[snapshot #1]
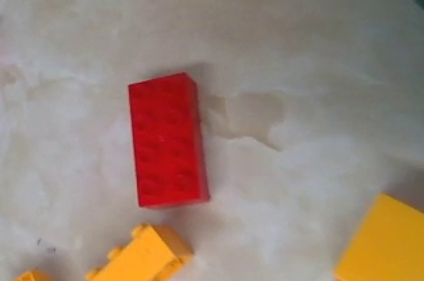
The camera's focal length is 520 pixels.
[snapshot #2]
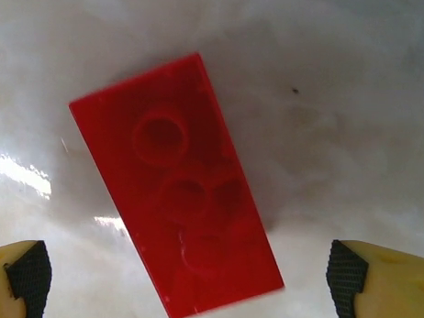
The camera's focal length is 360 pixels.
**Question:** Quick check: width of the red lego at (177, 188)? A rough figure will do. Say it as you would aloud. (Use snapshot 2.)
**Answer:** Three centimetres.

